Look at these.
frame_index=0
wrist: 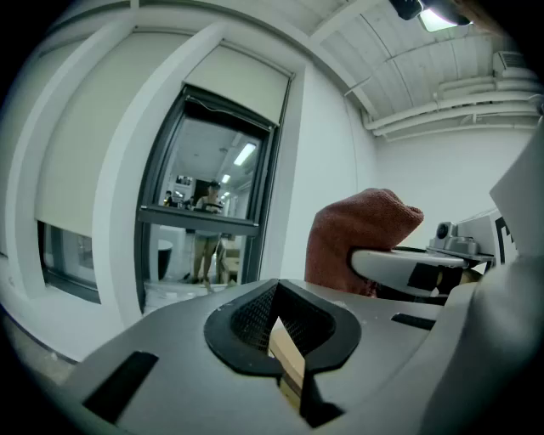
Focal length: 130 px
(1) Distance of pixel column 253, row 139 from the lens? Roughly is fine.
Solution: 1.01 m.
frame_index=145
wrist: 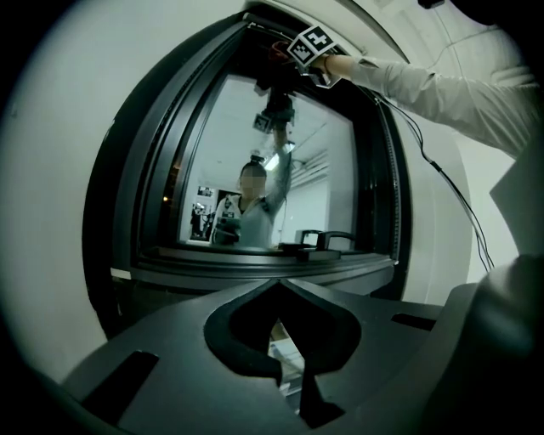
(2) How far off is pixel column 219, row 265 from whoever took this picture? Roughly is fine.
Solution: 0.17 m.
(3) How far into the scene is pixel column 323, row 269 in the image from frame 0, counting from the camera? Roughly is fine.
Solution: 0.12 m.
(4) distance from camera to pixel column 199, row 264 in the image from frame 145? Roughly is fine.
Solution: 0.16 m.
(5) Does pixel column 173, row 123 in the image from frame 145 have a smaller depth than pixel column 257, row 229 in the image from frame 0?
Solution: Yes.
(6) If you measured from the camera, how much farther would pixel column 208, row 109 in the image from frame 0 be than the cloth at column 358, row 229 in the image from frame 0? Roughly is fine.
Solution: 0.57 m.
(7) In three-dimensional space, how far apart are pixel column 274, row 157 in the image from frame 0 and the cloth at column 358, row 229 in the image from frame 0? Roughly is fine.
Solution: 0.89 m.
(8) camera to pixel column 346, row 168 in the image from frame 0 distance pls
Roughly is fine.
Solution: 0.94 m.
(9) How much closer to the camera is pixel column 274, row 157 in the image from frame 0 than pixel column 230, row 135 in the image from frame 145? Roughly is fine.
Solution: 1.33 m.
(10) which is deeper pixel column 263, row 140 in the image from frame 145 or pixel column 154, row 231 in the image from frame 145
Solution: Pixel column 263, row 140 in the image from frame 145.
